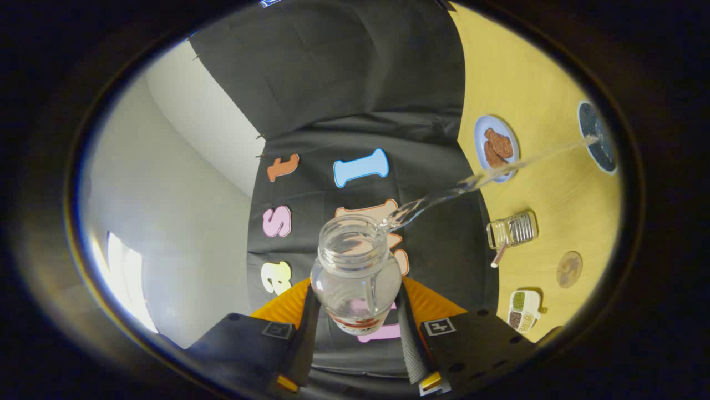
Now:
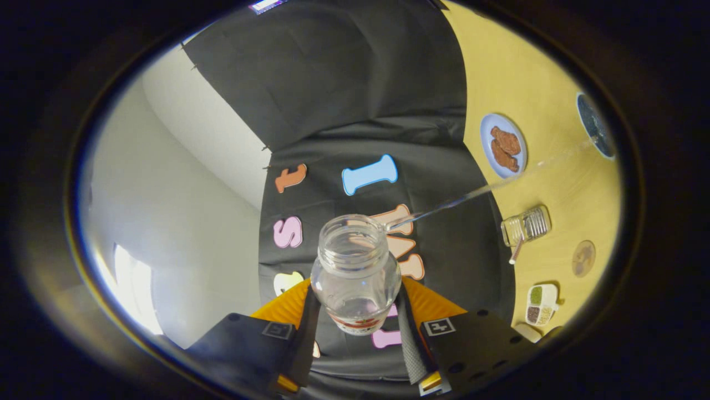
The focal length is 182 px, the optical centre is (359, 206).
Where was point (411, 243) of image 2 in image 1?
[398, 238]
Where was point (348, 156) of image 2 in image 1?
[341, 148]
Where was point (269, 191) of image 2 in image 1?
[261, 180]
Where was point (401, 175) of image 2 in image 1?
[392, 170]
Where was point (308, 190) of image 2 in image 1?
[299, 180]
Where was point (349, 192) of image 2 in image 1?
[340, 184]
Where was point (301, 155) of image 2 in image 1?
[294, 145]
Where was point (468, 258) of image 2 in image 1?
[453, 256]
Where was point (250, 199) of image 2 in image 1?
[242, 187]
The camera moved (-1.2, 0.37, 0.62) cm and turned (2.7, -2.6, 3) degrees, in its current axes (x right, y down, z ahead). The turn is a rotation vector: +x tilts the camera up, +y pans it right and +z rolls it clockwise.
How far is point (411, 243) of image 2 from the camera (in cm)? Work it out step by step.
Match in image 1: (398, 238)
Lens distortion: too large to triangulate
Depth ≈ 68.5 cm
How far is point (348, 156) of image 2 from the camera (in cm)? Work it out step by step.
Match in image 1: (341, 148)
Lens distortion: too large to triangulate
Depth ≈ 102.5 cm
